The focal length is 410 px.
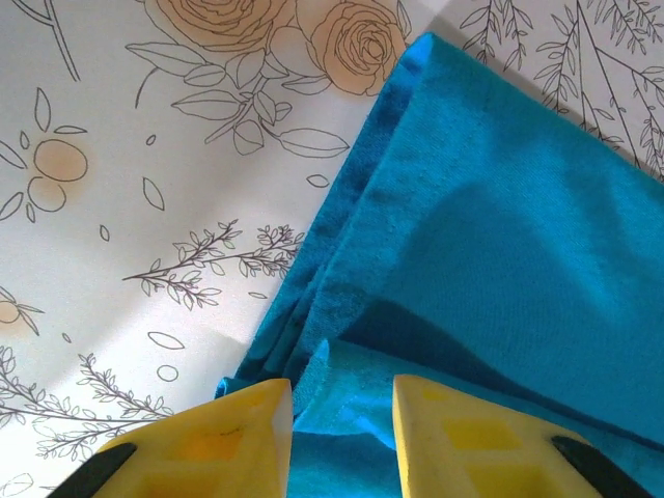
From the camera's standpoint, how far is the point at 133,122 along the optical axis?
4.27 inches

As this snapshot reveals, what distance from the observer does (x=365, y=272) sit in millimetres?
123

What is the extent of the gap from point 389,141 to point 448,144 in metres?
0.017

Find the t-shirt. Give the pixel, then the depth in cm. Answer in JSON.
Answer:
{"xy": [498, 239], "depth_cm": 13.0}

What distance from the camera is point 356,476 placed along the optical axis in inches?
5.27

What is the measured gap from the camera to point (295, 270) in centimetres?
12.4

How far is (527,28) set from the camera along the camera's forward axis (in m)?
0.124

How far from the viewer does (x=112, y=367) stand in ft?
0.405

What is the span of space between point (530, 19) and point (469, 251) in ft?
0.243

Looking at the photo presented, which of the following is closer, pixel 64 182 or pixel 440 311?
pixel 64 182

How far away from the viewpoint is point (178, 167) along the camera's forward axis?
0.113m

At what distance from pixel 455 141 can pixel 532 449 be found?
0.078 m

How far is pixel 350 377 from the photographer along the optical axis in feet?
0.353

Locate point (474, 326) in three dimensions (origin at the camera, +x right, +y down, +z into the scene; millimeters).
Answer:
(47, 26, 137)

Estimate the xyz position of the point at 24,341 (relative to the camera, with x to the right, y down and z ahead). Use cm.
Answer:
(-9.1, 2.7, 11.6)

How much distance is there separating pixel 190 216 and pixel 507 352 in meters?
0.116

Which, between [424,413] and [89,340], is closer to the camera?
[424,413]

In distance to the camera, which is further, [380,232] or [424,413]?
[380,232]
